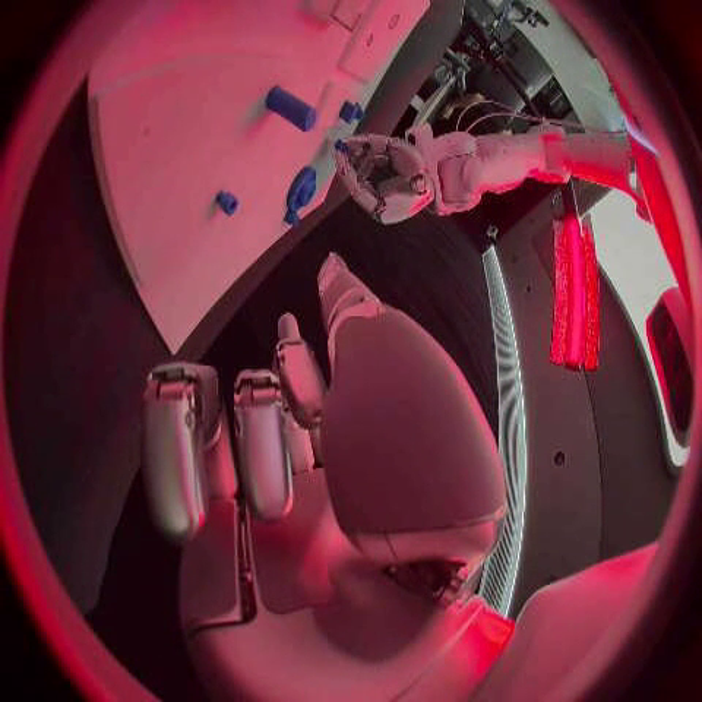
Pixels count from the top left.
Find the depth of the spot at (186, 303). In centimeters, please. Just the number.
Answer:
16.8
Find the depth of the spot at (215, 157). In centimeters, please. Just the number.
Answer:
9.7
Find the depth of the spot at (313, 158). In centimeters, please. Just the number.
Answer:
23.7
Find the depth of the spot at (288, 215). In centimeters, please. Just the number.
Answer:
27.8
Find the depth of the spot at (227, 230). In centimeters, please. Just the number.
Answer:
17.0
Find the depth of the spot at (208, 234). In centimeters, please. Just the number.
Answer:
14.4
